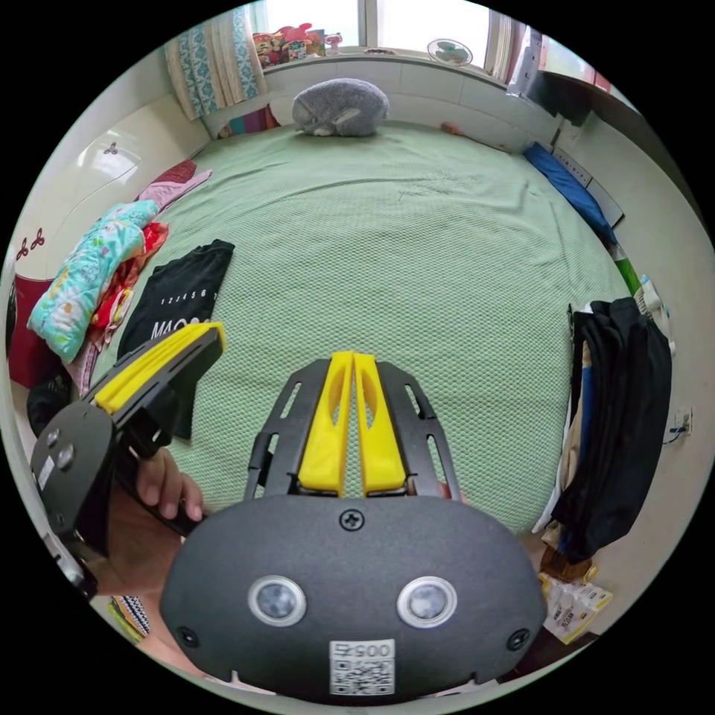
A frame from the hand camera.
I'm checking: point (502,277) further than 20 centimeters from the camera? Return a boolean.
True

